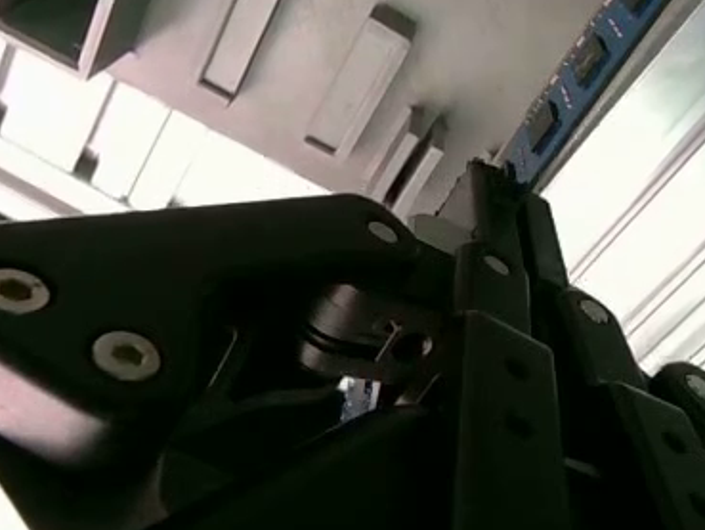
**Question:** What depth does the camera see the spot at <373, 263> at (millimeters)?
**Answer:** 111 mm.

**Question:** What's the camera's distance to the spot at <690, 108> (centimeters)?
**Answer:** 27.8 cm.

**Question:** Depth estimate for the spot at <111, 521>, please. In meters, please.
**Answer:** 0.075 m.

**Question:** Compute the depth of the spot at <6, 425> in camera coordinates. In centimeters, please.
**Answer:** 7.6 cm.

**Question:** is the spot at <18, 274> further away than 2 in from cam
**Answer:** Yes.

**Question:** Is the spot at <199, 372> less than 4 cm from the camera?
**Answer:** No.

